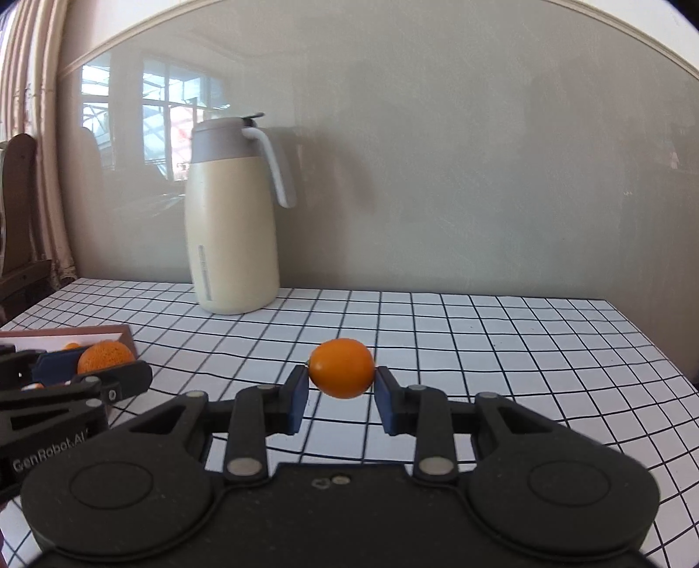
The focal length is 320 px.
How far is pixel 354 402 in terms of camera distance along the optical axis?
28.9cm

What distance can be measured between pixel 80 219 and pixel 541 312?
985 millimetres

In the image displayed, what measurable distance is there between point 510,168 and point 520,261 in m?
0.155

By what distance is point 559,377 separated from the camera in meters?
0.292

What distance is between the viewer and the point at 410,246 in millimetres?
510

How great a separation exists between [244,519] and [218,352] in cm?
34.6

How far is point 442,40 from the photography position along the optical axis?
37.0cm

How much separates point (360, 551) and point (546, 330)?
0.443 meters

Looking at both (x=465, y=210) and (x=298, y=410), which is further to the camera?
(x=465, y=210)

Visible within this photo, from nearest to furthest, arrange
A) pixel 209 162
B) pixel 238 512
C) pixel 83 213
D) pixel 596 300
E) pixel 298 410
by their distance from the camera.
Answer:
pixel 238 512 → pixel 298 410 → pixel 209 162 → pixel 596 300 → pixel 83 213

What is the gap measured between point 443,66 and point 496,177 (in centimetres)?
19.4

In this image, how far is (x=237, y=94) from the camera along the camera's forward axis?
452mm

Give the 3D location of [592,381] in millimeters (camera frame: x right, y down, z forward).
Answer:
(280, 95, 276)

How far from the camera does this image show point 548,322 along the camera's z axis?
40.2cm

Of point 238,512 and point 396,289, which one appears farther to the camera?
point 396,289

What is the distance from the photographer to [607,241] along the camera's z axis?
1.444ft

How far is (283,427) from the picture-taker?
93mm

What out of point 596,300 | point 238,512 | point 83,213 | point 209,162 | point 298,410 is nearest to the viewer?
point 238,512

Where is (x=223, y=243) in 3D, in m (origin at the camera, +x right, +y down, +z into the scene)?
(-0.155, -0.070, 0.405)

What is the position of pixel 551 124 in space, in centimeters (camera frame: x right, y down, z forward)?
(34.0, -27.7, 39.0)

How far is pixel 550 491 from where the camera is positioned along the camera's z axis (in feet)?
0.141

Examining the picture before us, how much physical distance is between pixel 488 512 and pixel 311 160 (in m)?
0.512
